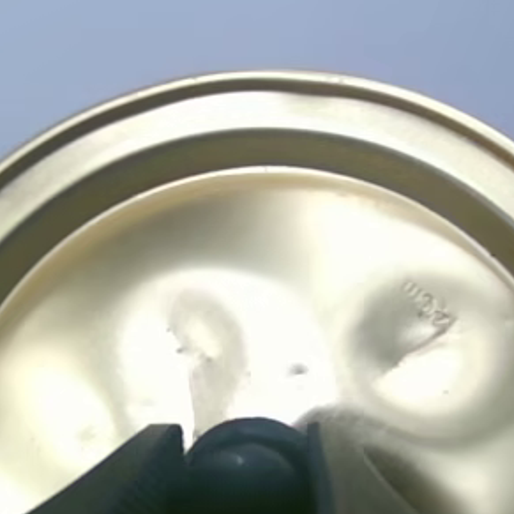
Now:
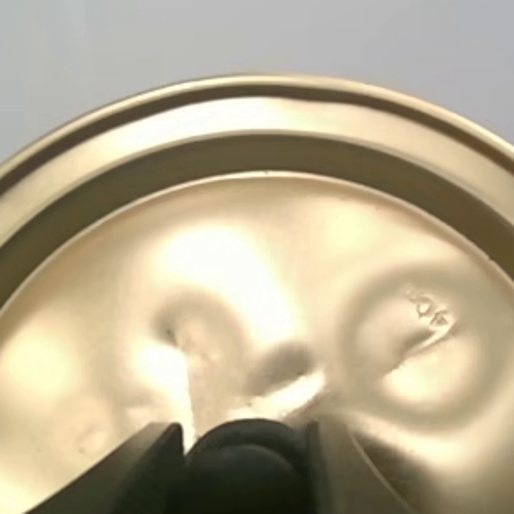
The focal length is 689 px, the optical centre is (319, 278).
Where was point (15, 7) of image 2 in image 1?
out of view
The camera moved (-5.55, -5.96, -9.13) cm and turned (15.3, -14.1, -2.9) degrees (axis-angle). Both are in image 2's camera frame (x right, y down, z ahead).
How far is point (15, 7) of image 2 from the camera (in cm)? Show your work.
Match in image 1: out of view, so can't triangulate
Depth ≈ 29.1 cm
